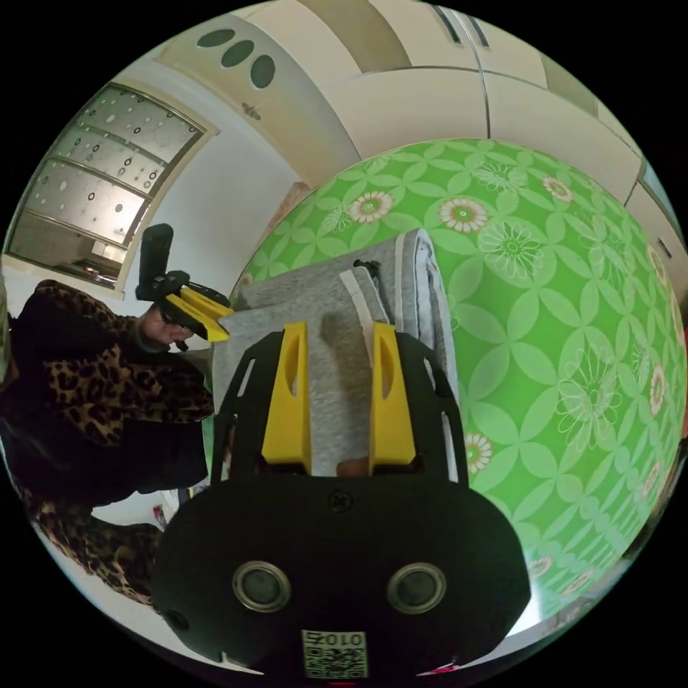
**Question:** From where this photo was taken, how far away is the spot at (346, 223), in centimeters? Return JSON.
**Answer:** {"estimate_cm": 24.7}

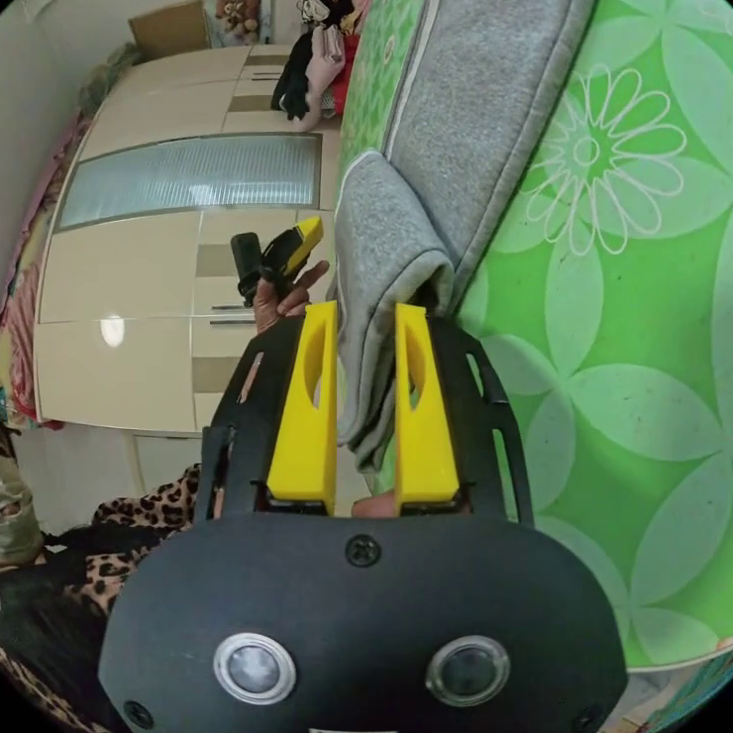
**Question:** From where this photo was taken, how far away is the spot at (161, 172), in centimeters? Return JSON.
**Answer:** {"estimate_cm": 98.9}

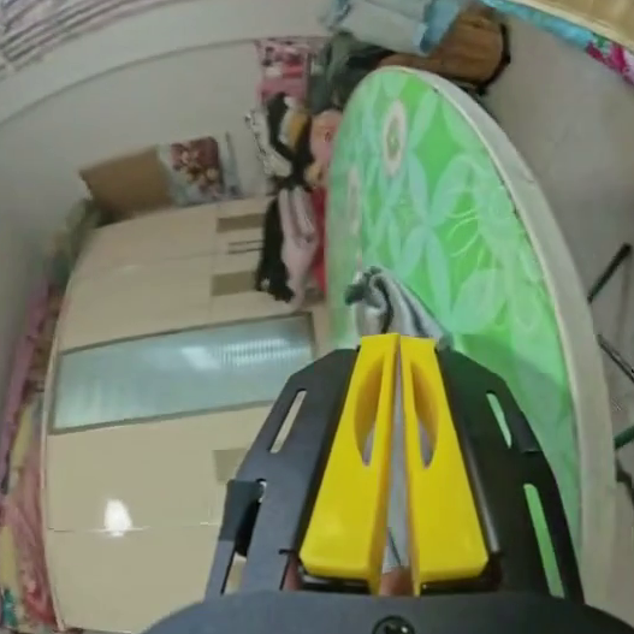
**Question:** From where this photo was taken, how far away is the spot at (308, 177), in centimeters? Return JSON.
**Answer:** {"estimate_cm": 170.7}

